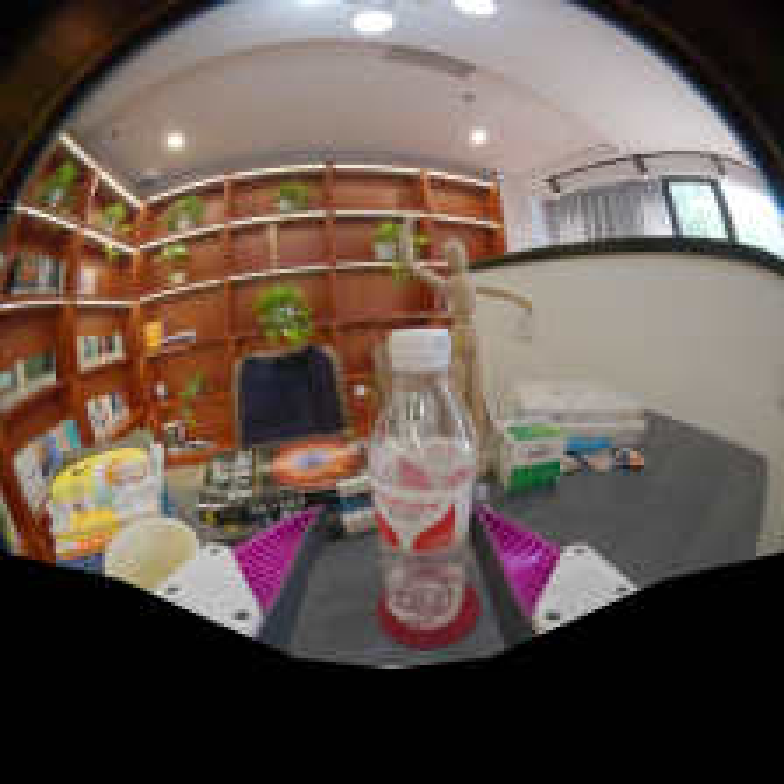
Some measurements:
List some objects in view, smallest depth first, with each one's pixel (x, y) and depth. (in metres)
- clear plastic bottle: [421, 449], 0.142 m
- red round coaster: [453, 631], 0.180 m
- green and white box: [530, 449], 0.349 m
- book: [292, 477], 0.355 m
- wooden mannequin figure: [460, 288], 0.364 m
- book: [558, 400], 0.463 m
- green potted plant: [187, 211], 1.559 m
- green potted plant: [176, 253], 1.651 m
- book: [152, 330], 1.788 m
- green potted plant: [288, 197], 1.820 m
- green potted plant: [285, 313], 1.949 m
- green potted plant: [194, 386], 2.002 m
- green potted plant: [386, 239], 2.076 m

